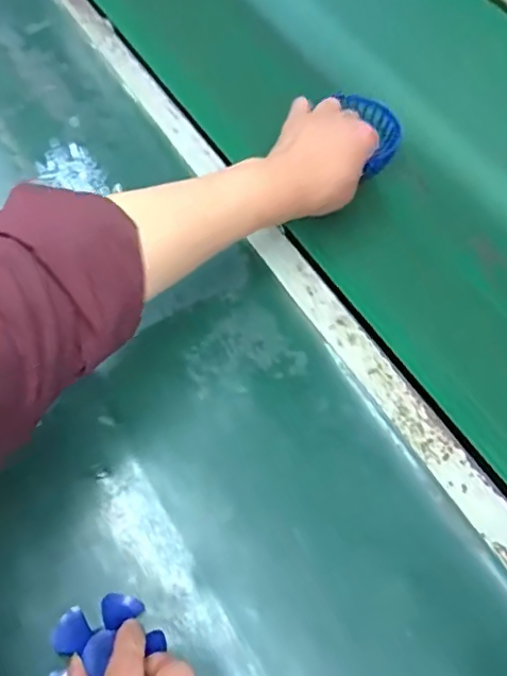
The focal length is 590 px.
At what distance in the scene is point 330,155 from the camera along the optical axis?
0.47m

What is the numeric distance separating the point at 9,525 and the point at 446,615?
0.986 feet

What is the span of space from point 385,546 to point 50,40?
595 millimetres

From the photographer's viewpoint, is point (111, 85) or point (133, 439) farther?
point (111, 85)

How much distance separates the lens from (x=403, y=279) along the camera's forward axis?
568 millimetres

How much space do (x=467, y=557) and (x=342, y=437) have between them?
0.380 ft

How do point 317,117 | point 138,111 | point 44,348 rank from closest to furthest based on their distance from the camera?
point 44,348 < point 317,117 < point 138,111

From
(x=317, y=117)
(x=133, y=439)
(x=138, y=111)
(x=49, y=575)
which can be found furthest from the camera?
(x=138, y=111)

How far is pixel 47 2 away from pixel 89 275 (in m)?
0.47

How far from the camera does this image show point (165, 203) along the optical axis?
1.315 ft

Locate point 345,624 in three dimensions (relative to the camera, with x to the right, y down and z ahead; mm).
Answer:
(61, 191, 386)

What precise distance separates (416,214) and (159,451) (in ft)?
1.11

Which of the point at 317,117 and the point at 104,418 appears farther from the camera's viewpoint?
the point at 317,117

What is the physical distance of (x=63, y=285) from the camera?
32.2 cm

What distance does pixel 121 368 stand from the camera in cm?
45.9

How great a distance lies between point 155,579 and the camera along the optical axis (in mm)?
391

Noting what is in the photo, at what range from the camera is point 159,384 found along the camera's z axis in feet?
1.50

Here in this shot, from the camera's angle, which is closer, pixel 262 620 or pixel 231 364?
pixel 262 620

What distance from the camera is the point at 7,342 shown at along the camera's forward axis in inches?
11.28

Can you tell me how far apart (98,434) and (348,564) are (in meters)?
0.20

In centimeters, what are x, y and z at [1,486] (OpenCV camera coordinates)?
(-18.0, 10.6, 40.4)

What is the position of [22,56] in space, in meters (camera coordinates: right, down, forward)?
(-0.244, -0.294, 0.632)

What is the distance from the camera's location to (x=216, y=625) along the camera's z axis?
0.38m
